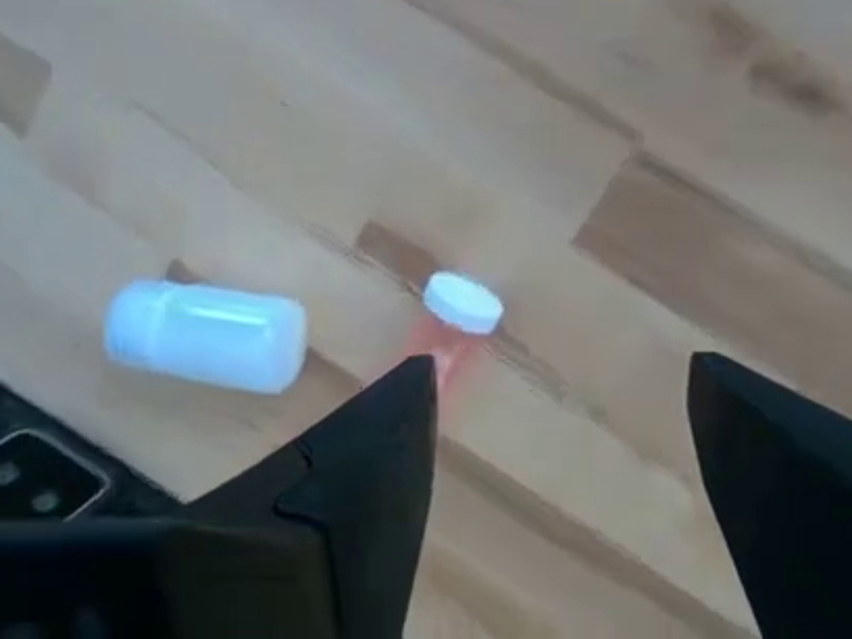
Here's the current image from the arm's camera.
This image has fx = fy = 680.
Q: Which way should the gripper move sideways to get away from the pinkish bottle located at (453, 323), left or right?
a) right
b) left
A: a
Q: For the white bottle located at (205, 340), the stationary target, which direction must the pinkish bottle located at (453, 323) be moved horizontally in the image?
a) left
b) right
A: a
